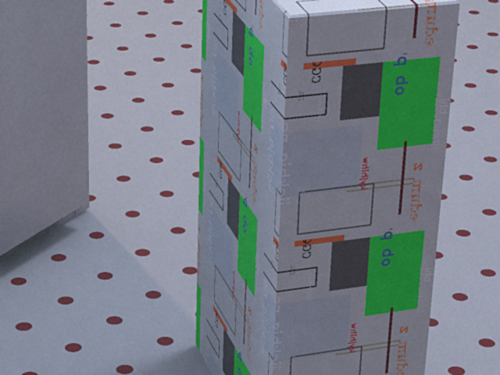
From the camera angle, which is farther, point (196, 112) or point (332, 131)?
point (196, 112)

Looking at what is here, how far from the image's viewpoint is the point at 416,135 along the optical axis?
563mm

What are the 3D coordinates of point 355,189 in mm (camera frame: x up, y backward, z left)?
(-1, -565, -36)

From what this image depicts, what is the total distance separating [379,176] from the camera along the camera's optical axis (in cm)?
56.6

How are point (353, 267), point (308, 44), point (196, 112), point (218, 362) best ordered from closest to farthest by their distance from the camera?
point (308, 44), point (353, 267), point (218, 362), point (196, 112)

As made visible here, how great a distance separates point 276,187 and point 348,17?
0.216 ft

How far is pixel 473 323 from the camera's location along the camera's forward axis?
71.4 cm

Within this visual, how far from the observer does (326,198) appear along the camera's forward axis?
1.848 ft

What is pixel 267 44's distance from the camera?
1.811 feet

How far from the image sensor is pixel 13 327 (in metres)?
0.699

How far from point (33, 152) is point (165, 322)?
9.6 centimetres

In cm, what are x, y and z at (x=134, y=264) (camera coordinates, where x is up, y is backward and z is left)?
(-3.5, -75.1, 5.3)

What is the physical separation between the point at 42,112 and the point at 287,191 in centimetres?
19.9

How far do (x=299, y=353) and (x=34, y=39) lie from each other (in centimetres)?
20.2

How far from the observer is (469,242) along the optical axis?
78.0 centimetres

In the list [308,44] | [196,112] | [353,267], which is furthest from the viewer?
[196,112]

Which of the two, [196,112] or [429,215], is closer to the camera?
[429,215]

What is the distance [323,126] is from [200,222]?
12.5 centimetres

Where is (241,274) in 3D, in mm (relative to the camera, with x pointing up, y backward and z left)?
(-33, -614, 3)

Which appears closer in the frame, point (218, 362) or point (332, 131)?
point (332, 131)

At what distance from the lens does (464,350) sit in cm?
69.4

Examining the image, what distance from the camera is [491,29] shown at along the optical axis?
1035mm

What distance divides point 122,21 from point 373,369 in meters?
0.474
